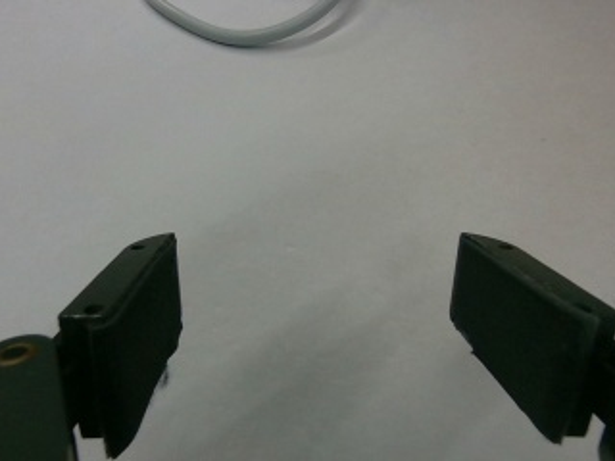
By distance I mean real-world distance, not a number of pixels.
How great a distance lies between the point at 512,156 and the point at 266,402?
0.131 metres

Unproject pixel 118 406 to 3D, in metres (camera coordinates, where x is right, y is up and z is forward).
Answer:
(-0.031, -0.029, 0.066)

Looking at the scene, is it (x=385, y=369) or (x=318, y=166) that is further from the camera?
(x=318, y=166)

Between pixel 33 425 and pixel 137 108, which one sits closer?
pixel 33 425

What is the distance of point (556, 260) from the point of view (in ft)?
0.479

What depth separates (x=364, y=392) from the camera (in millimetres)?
129

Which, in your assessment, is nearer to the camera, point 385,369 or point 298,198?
point 385,369

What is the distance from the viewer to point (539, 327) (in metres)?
0.076

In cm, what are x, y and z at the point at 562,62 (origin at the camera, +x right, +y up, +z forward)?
(11.4, 7.5, 19.2)

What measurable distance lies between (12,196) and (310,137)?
13.3 centimetres

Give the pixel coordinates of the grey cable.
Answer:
(245, 39)

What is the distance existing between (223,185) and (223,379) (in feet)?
0.252

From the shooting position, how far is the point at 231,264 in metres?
0.152

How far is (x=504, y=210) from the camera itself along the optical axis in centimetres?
15.7

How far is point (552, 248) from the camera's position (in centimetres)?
14.8

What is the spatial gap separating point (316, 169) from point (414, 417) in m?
0.096

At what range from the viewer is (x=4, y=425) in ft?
0.157

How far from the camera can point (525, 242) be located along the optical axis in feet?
0.492
